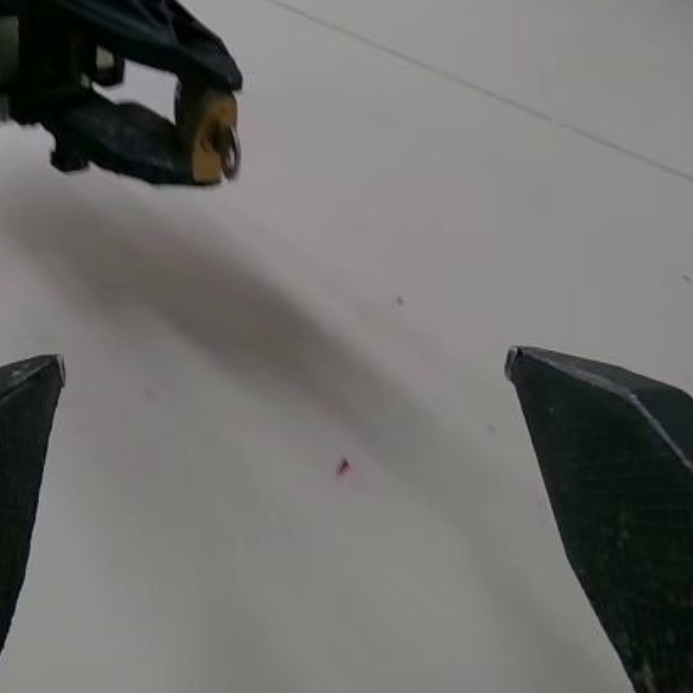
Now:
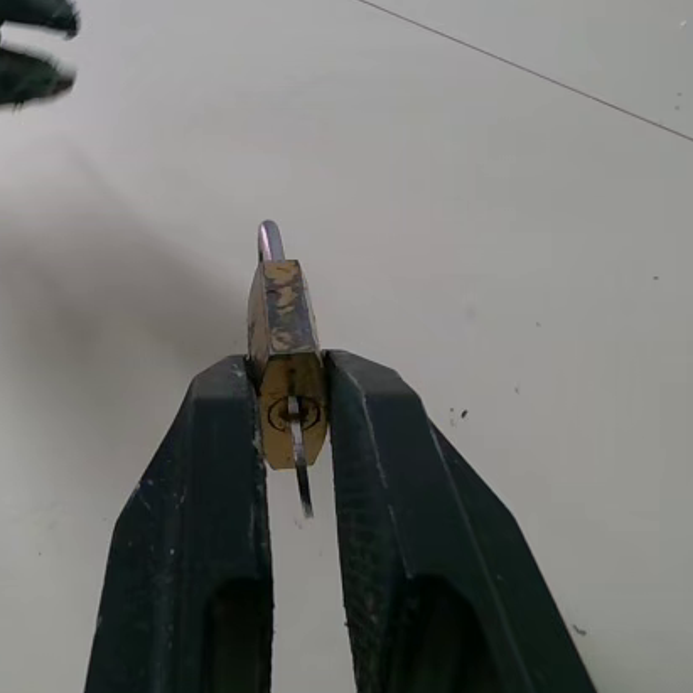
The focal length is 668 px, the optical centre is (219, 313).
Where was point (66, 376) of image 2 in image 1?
[48, 288]
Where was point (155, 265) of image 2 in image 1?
[123, 205]
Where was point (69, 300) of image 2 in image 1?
[44, 231]
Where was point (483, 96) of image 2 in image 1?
[397, 87]
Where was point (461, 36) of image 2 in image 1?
[377, 43]
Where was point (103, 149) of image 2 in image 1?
hidden
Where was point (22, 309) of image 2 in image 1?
out of view
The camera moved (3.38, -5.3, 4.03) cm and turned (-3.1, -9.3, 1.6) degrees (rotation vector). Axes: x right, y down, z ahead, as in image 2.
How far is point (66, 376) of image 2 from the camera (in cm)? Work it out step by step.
Same point in image 1: (48, 288)
Lens distortion: small
Without the rotation = (48, 288) rotated by (3.1, 9.3, -1.6) degrees = (158, 256)
Shift in y = 256 - 376 = -120 px
Pixels from centre = 256 - 313 = -57 px
Depth = (focal length * move down - pixels from centre * move ahead) / shift = (668 * (-5.3) - (-57) * 4.03) / (-120) = (-3540.4 - (-229.71)) / (-120) = -3310.69 / (-120) = 27.6 cm
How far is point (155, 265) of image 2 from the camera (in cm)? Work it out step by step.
Same point in image 1: (123, 205)
Lens distortion: small
Without the rotation = (123, 205) rotated by (3.1, 9.3, -1.6) degrees = (228, 170)
Shift in y = 170 - 265 = -95 px
Pixels from centre = 170 - 313 = -143 px
Depth = (focal length * move down - pixels from centre * move ahead) / shift = (668 * (-5.3) - (-143) * 4.03) / (-95) = (-3540.4 - (-576.29)) / (-95) = -2964.11 / (-95) = 31.2 cm
